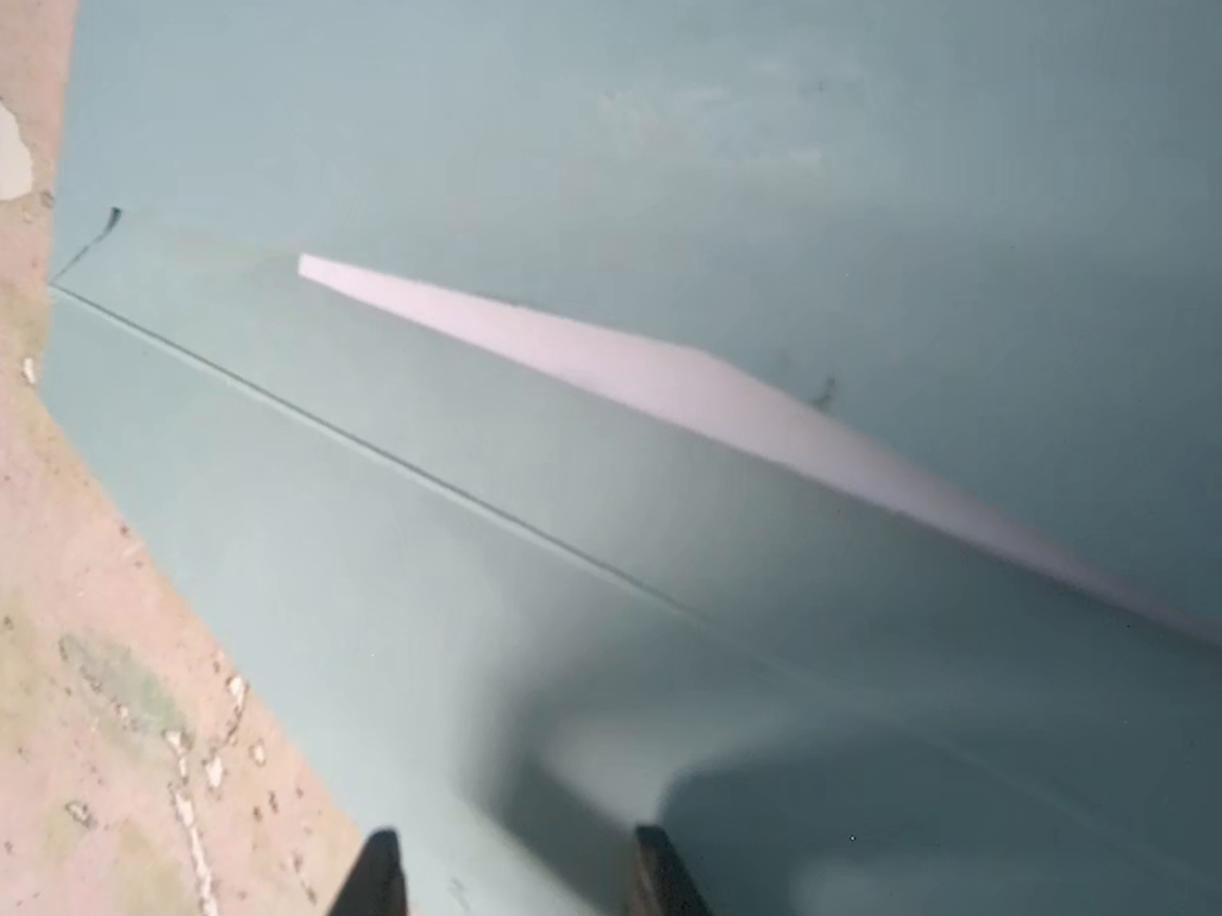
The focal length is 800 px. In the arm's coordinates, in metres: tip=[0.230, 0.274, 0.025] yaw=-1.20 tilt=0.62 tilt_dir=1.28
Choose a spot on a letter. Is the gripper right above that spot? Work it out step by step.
Letter: at (701, 393)
Spot straight below the gripper: (548, 806)
Offset right in the picture ≈ 0.019 m
Offset up in the picture ≈ 0.053 m
Picture right, in the arm's axes = (cos(yaw), sin(yaw)) = (cos(-1.20), sin(-1.20)) = (0.362, -0.932)
Picture up, in the arm's axes = (-sin(yaw), cos(yaw)) = (0.932, 0.362)
Move = offset right · picture right + offset up · picture up = 0.019 · (0.362, -0.932) + 0.053 · (0.932, 0.362) = (0.056, 0.001) m
Goal = tip + move = (0.230, 0.274) + (0.056, 0.001) = (0.286, 0.275) m
Distance to move = √(0.056² + 0.001²) = 0.056 m
Lined up (within 0.02 m)? 0.056 ≥ 0.02, so no
